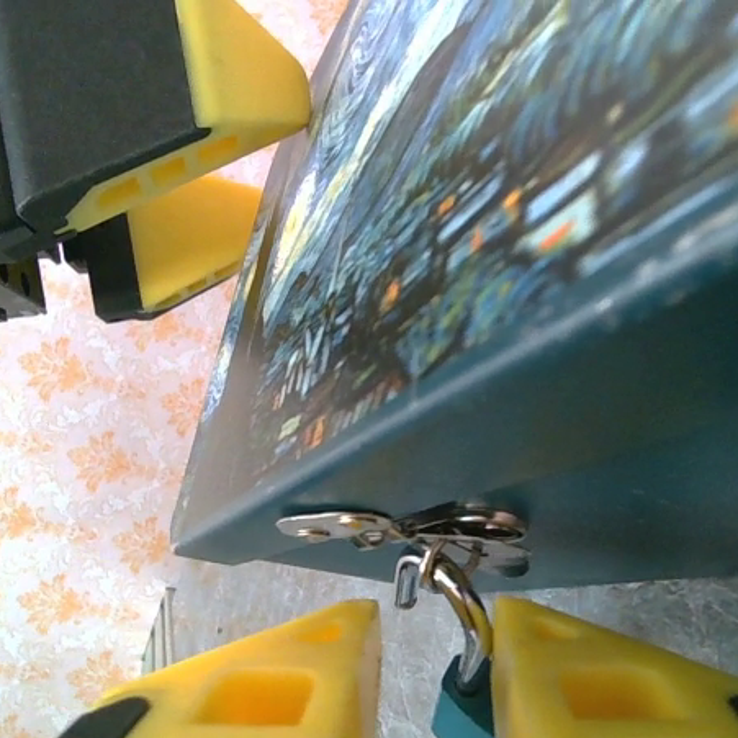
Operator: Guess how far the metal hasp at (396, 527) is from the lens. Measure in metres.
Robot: 0.081
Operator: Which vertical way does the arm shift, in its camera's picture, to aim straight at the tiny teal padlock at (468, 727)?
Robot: down
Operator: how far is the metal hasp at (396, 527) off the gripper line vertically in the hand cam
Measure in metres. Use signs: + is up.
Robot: +0.021
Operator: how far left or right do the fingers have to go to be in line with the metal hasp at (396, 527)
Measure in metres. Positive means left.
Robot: +0.005
